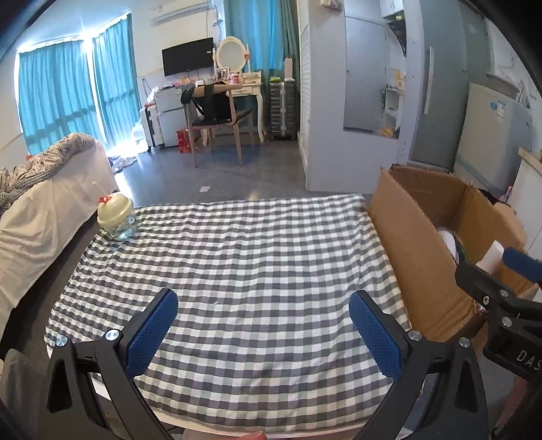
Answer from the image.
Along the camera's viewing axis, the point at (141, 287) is 26 centimetres out.
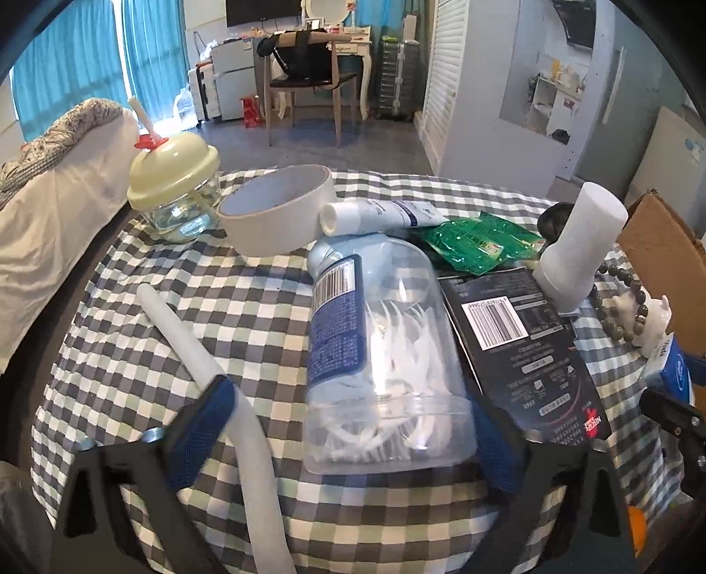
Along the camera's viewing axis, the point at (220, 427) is 9 centimetres out.
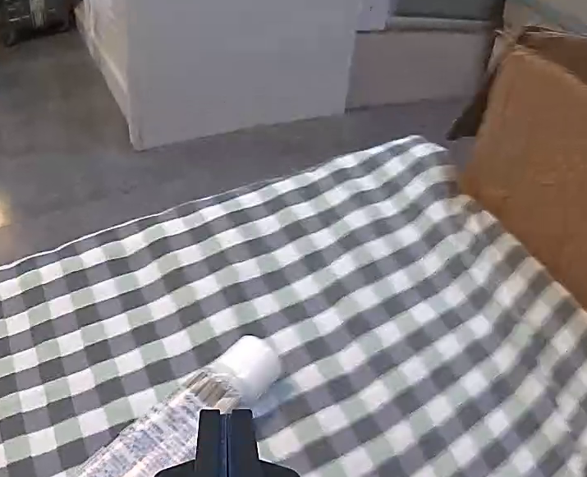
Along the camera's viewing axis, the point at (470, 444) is 17 centimetres out.
